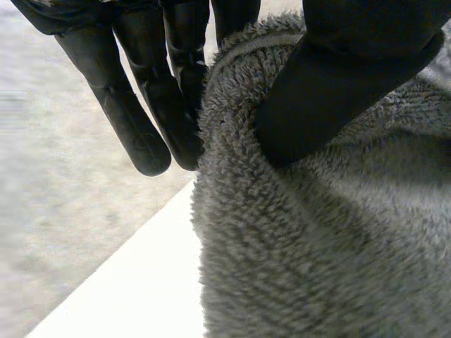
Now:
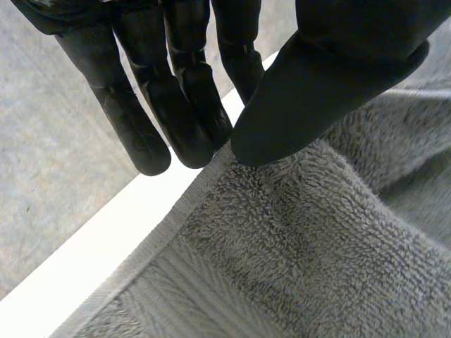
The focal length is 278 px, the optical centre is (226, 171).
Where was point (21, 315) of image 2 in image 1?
out of view
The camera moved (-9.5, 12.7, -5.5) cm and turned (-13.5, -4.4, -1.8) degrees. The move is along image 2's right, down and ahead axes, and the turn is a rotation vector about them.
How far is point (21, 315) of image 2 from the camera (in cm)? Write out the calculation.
Same point in image 1: out of view, so can't triangulate
Estimated depth ≈ 43.1 cm
